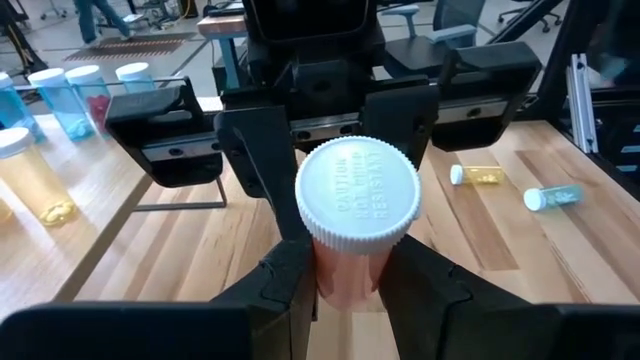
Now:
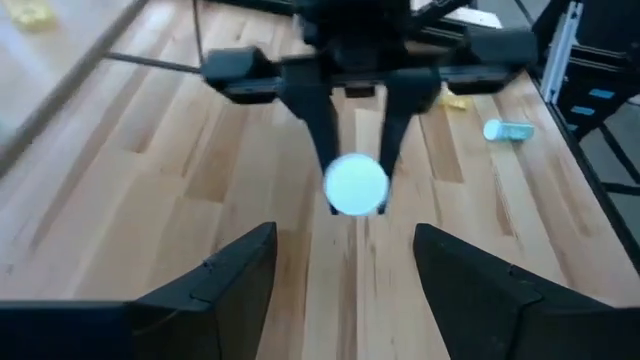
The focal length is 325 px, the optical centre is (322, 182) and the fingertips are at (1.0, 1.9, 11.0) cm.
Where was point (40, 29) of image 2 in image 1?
[64, 222]
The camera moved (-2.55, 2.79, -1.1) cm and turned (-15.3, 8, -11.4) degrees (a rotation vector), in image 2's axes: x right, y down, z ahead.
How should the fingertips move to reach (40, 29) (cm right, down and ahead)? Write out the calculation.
Same point in image 1: (64, 222)
Lens distortion: small
Corrected for the turn = (64, 222) rotated by (15.3, -8, 11.4) degrees = (-22, 69)
Disparity in x = -22 - 40 = -62 px
Pixels from centre = -22 - 322 = -344 px
Depth = (focal length · move right - pixels from centre · move ahead) / disparity = (325 · (-2.55) - (-344) · (-1.1)) / (-62) = (-828.75 - 378.4) / (-62) = -1207.15 / (-62) = 19.5 cm
Right of the camera ≈ -17.1 cm
Down from the camera ≈ -9.3 cm
From the fingertips = (right, down, depth) - fingertips = (-17.1, -9.3, 19.5) - (1.0, 1.9, 11.0) = (-18.1, -11.2, 8.5) cm
Between the fingers? no
